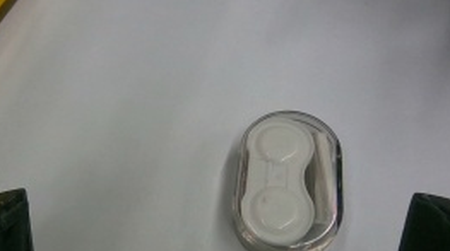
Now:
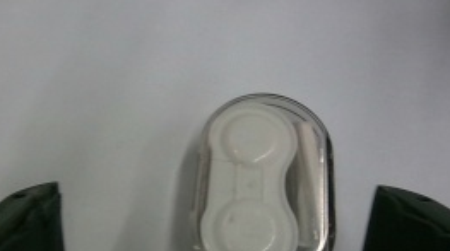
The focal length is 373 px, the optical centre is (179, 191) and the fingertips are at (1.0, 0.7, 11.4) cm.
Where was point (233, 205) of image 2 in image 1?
[265, 190]
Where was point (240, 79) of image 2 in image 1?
[270, 100]
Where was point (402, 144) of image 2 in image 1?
[403, 150]
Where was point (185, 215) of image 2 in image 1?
[229, 200]
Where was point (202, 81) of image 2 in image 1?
[240, 102]
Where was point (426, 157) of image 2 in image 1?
[424, 161]
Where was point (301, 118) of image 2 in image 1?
[318, 129]
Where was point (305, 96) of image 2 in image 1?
[321, 113]
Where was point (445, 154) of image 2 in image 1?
[439, 158]
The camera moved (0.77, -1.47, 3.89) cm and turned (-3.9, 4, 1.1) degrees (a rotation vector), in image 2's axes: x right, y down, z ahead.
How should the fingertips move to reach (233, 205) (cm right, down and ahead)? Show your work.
Same point in image 1: (265, 190)
Lens distortion: small
Without the rotation = (265, 190) rotated by (3.9, -4, -1.1) degrees = (238, 163)
Parallax in y = 163 − 205 = -42 px
Pixels from centre = 163 − 191 = -28 px
Depth = (focal length × move down − pixels from centre × move ahead) / parallax = (373 × (-1.47) − (-28) × 3.89) / (-42) = (-548.31 − (-108.92)) / (-42) = -439.39 / (-42) = 10.5 cm
Right of the camera = (x − centre x) × depth / focal length = (233 − 179) × 10.5 / 373 = 1.5 cm
Down from the camera = (y − centre y) × depth / focal length = (205 − 191) × 10.5 / 373 = 0.4 cm
From the fingertips = (right, down, depth) − fingertips = (1.5, 0.4, 10.5) − (1.0, 0.7, 11.4) = (0.5, -0.3, -0.9) cm
Between the fingers? yes
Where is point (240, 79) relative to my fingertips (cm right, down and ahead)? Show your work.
Same point in image 1: (270, 100)
Lens distortion: small
Without the rotation = (270, 100) rotated by (3.9, -4, -1.1) degrees = (242, 73)
Parallax in y = 73 − 79 = -6 px, too small to triangulate
Depth by eye ≈ 14.6 cm
Right of the camera = (x − centre x) × depth / focal length = (240 − 179) × 14.6 / 373 = 2.4 cm
Down from the camera = (y − centre y) × depth / focal length = (79 − 191) × 14.6 / 373 = -4.4 cm
From the fingertips = (right, down, depth) − fingertips = (2.4, -4.4, 14.6) − (1.0, 0.7, 11.4) = (1.4, -5.1, 3.2) cm
Between the fingers? no
